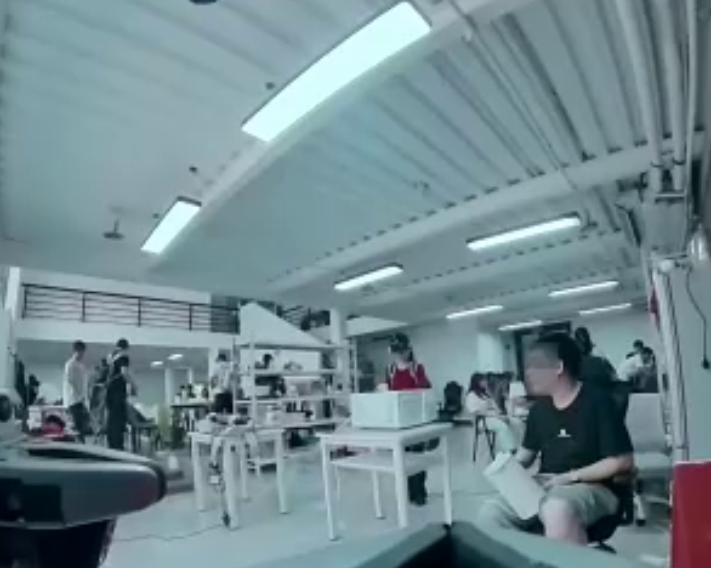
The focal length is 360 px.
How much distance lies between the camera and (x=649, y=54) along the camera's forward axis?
4.251 ft

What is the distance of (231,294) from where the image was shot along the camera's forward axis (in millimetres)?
4897

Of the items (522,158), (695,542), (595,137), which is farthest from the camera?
(522,158)

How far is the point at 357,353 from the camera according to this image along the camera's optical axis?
4.327 meters

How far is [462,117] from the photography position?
2507 mm

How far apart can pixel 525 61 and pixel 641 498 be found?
3090mm

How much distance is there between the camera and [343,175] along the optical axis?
3283 millimetres

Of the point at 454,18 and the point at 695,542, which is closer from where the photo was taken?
the point at 695,542

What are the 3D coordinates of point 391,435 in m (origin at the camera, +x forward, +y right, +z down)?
(2.044, 0.193, 0.897)

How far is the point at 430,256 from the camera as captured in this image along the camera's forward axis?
4.315 m

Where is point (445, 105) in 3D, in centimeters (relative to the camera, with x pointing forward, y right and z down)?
(240.0, 56.6, -124.3)

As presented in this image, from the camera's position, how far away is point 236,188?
298.7 cm

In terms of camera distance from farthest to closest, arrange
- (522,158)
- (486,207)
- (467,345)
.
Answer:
(467,345)
(486,207)
(522,158)

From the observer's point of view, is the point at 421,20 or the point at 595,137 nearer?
the point at 421,20

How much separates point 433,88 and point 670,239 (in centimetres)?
315.4

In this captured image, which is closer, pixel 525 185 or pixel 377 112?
pixel 377 112

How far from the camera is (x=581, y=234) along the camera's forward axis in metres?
3.735

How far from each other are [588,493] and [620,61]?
2457 millimetres

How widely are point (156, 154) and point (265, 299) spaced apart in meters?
2.289

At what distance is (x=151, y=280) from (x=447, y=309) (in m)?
3.863

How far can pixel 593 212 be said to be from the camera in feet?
11.245

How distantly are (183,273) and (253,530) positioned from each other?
3423 millimetres

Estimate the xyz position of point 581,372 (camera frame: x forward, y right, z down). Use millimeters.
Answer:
(1401, 1010, 382)
